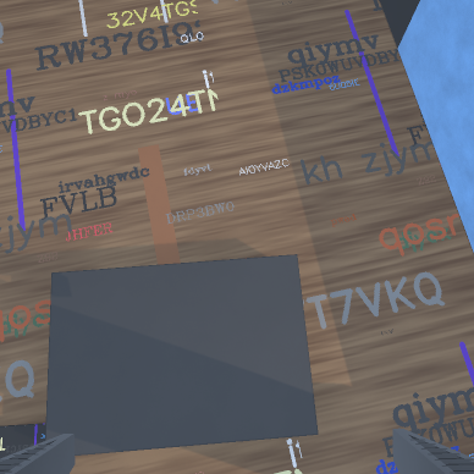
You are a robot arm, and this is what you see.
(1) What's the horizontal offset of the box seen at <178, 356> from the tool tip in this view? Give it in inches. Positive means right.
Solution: -1.5
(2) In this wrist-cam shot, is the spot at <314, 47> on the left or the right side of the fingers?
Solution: right
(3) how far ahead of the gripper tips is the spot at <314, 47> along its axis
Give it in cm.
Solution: 26.0
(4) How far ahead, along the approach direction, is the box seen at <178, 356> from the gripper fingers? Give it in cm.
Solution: 14.1
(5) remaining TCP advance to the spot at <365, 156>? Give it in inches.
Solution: 9.1
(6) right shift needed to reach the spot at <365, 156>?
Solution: yes
